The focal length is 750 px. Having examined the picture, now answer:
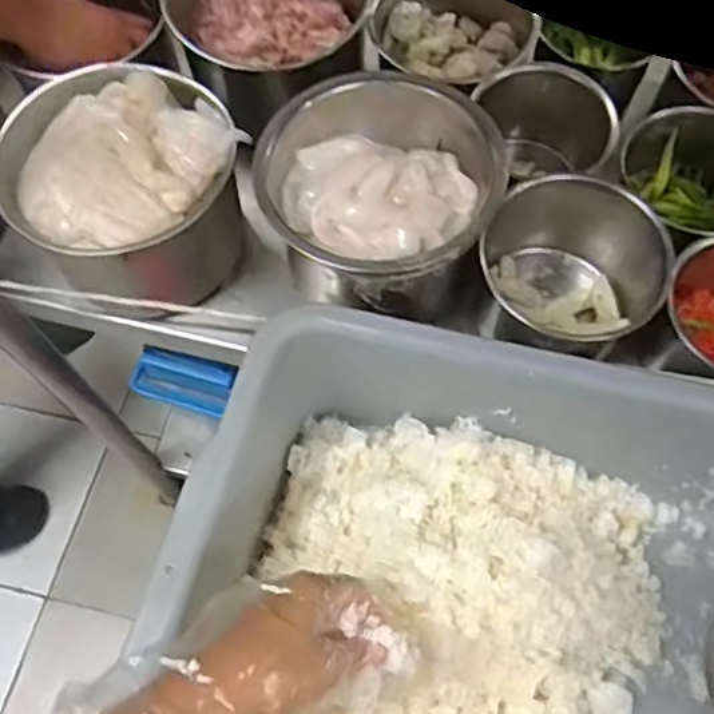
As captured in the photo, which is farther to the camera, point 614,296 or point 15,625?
point 15,625

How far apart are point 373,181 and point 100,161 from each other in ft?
0.65

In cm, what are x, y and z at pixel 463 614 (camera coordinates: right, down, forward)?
(7.2, 17.4, 50.9)

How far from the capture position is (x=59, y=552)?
4.173ft

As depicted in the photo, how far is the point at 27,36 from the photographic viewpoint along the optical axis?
0.60 metres

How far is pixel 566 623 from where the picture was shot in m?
0.56

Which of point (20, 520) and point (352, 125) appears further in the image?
point (20, 520)

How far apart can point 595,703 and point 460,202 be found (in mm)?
386

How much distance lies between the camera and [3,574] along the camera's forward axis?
1.25 meters

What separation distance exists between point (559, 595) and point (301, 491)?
0.21 meters

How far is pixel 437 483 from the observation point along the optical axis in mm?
568

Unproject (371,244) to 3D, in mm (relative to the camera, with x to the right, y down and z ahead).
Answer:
(10, -78, 520)

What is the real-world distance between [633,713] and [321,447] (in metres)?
0.32

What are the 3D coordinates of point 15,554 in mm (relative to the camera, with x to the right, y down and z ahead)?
(-578, 334, 1272)

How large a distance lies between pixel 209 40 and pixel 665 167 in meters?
0.41

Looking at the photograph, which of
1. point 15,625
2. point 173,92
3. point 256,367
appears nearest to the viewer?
point 256,367

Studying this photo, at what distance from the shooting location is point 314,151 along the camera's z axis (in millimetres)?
560

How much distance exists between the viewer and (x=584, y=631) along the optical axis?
0.57 metres

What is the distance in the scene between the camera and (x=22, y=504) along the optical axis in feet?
4.14

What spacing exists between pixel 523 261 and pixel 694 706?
375 mm

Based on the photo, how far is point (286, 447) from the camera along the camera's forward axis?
2.011 feet

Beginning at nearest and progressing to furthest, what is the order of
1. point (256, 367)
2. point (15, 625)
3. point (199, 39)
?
point (256, 367)
point (199, 39)
point (15, 625)
